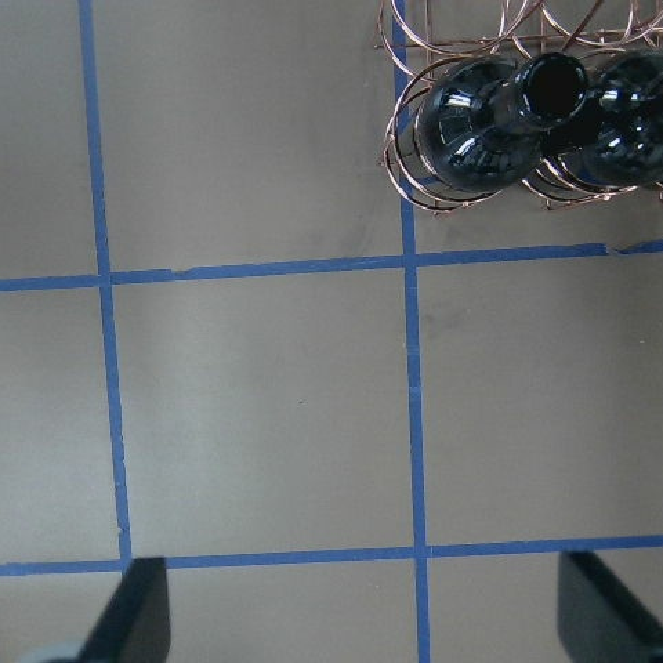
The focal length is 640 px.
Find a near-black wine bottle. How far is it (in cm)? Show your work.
Pixel: (471, 138)
Endpoints: (441, 79), (541, 151)
Size in the image = sqrt((541 - 441)^2 + (151 - 79)^2) = 123 px
Physical size: about 6.5 cm
Depth = focal length * physical size / size in the image = 640 * 6.5 / 123 = 33.8 cm
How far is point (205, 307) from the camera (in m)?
0.52
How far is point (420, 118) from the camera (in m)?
0.37
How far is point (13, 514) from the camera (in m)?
0.54
